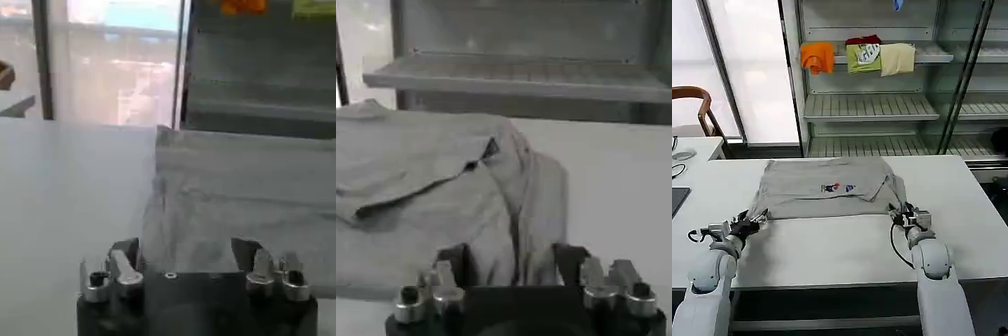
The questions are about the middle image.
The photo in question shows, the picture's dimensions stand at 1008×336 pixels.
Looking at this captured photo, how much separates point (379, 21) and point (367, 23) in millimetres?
46

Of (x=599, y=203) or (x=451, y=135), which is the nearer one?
(x=599, y=203)

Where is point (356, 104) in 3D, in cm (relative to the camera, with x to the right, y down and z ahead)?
(-20.5, -8.7, 49.4)

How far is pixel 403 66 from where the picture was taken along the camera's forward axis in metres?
1.081

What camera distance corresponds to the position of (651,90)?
995 millimetres

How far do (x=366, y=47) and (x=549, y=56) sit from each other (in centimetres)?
70.0

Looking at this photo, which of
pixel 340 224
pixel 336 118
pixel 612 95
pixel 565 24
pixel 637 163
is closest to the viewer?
pixel 340 224

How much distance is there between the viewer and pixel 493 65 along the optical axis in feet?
3.757

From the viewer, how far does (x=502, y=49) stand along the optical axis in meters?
1.334

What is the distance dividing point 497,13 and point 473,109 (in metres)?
0.358

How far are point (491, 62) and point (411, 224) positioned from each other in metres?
1.000

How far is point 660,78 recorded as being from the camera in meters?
1.148

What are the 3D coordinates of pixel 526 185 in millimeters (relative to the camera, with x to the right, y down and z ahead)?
(19, 16, 308)

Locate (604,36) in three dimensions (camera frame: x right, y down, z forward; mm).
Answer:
(362, -473, 1292)

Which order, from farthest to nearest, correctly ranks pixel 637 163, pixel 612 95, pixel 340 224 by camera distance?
pixel 612 95
pixel 637 163
pixel 340 224

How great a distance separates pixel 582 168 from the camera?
359 mm

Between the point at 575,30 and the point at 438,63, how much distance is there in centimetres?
51.4

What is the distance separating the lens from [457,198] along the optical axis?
0.281 m

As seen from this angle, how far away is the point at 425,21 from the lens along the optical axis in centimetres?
131.0

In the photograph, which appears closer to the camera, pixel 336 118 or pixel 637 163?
pixel 637 163

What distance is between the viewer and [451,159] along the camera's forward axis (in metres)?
0.345

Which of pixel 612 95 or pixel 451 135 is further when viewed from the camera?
pixel 612 95

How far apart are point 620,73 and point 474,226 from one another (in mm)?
1040
